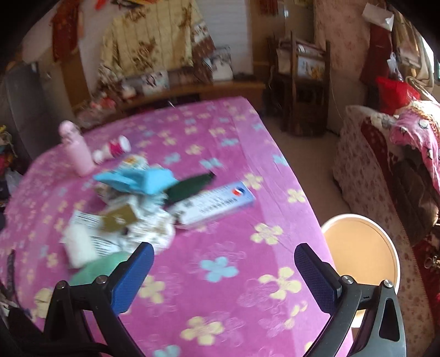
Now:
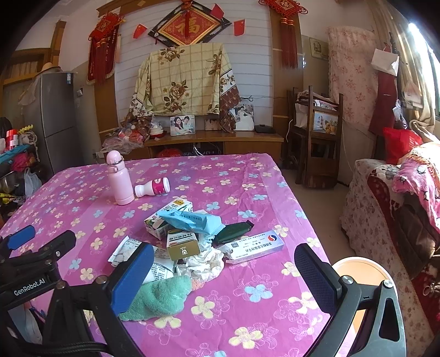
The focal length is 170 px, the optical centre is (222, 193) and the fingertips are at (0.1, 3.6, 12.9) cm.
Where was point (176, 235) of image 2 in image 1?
[116, 201]
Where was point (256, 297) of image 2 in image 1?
[216, 275]
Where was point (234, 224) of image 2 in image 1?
[192, 177]
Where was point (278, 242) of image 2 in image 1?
[247, 197]
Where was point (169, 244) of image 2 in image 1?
[105, 214]
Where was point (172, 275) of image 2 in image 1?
[117, 250]
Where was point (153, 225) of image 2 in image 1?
[103, 191]
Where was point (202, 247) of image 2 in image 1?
[147, 212]
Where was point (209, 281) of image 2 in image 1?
[159, 253]
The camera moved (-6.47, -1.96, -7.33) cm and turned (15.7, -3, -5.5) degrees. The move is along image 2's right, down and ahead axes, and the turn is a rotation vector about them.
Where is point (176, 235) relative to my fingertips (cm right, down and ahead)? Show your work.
Same point in image 1: (116, 201)
Lens distortion: too large to triangulate
Depth by eye ≈ 28.7 cm
Right of the camera ≈ -8.1 cm
Down from the camera ≈ 7.5 cm
From the fingertips = (right, down, depth) - fingertips = (-8.1, 7.5, 28.7) - (0.1, 3.6, 12.9) = (-8.2, 3.9, 15.8) cm
Between the fingers? no
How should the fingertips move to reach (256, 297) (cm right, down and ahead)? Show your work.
Same point in image 1: (216, 275)
Lens distortion: too large to triangulate
Depth by eye ≈ 22.8 cm
Right of the camera ≈ 5.4 cm
Down from the camera ≈ 16.5 cm
From the fingertips = (right, down, depth) - fingertips = (5.4, 16.5, 22.8) - (0.1, 3.6, 12.9) = (5.3, 12.9, 9.9) cm
Between the fingers? no
